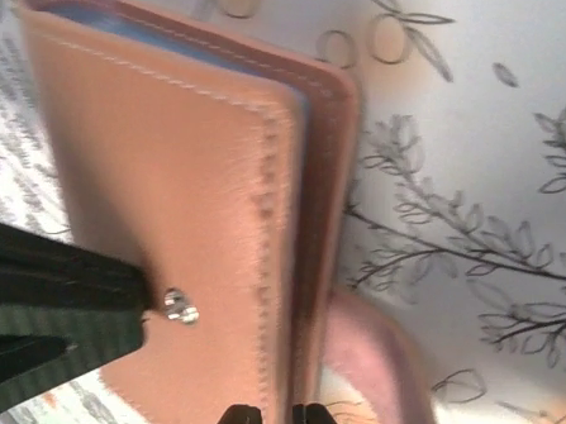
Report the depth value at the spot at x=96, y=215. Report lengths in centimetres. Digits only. 11.7
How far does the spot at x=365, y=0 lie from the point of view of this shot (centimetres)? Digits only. 7.6
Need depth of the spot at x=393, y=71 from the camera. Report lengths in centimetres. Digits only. 7.8
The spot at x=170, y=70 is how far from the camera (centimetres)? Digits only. 8.1
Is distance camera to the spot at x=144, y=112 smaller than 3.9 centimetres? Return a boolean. False
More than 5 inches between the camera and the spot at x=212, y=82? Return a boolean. False
